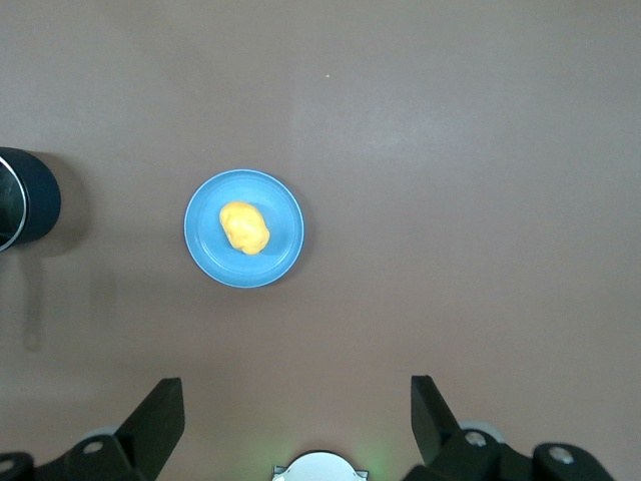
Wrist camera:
Using depth, how far is the point at (368, 130) from the point at (505, 238)?
11.9 inches

camera to the point at (90, 423) distance pls
28.7 inches

Judging from the image, how far is the point at (90, 423) from the point at (40, 56)?
25.7 inches

Is the separation between the point at (172, 306) and the camera under 40 inches? Answer yes or no.
Yes

At what distance from the camera does the point at (516, 417) appear?
28.7 inches

What's the distance from my viewpoint to the point at (40, 56)?
24.3 inches

What distance is the point at (362, 368) from the camera at?
28.0 inches

